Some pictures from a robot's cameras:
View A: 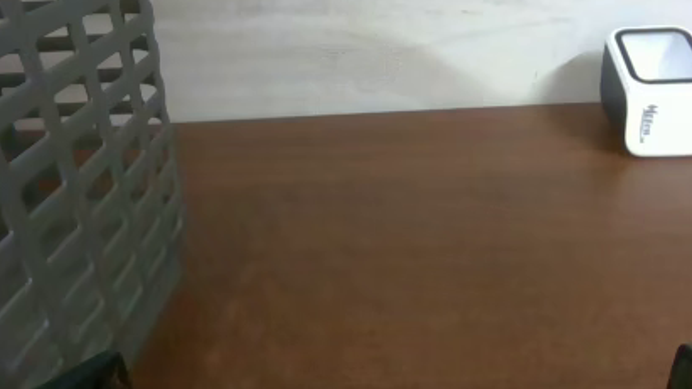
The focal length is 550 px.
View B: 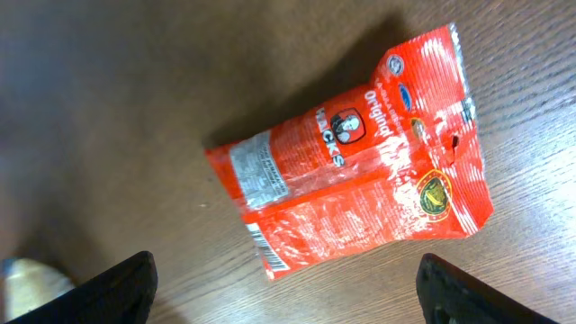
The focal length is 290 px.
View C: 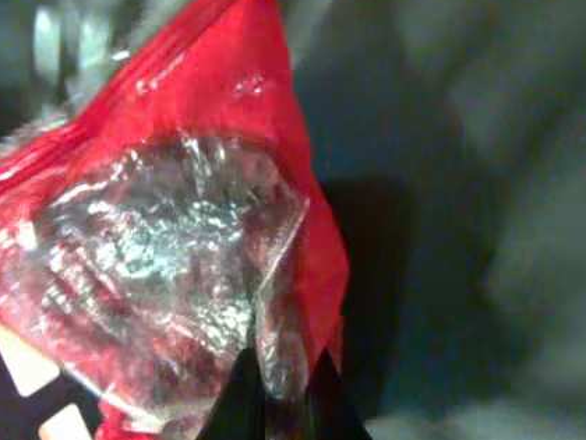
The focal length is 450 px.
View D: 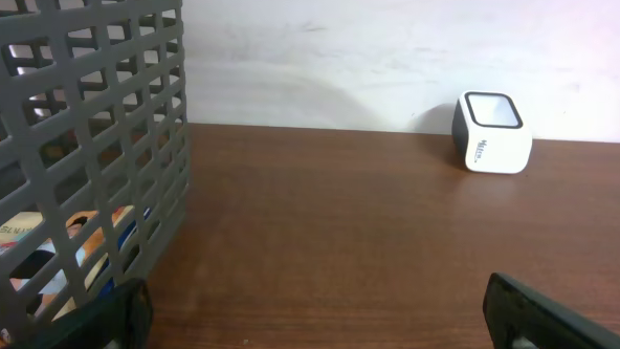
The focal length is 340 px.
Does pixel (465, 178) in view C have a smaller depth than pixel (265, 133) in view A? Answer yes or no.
yes
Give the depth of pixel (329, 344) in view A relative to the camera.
33.3 centimeters
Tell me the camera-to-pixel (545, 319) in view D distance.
7.0 centimeters
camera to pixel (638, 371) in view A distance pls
28.6 centimeters
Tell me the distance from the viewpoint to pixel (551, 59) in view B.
14.5 centimeters
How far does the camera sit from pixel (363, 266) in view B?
21.8 centimeters
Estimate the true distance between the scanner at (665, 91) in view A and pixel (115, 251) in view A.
44.2 centimeters
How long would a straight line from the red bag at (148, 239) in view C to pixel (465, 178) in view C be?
6.7 centimeters
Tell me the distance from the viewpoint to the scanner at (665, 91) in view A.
44.9 centimeters
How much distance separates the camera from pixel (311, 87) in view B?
18.3 centimeters
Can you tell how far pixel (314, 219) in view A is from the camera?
45.2 centimeters
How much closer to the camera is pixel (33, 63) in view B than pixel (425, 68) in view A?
35.5 centimeters
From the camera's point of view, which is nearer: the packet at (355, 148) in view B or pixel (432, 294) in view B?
pixel (432, 294) in view B
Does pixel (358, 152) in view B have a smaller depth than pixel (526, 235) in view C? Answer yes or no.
no
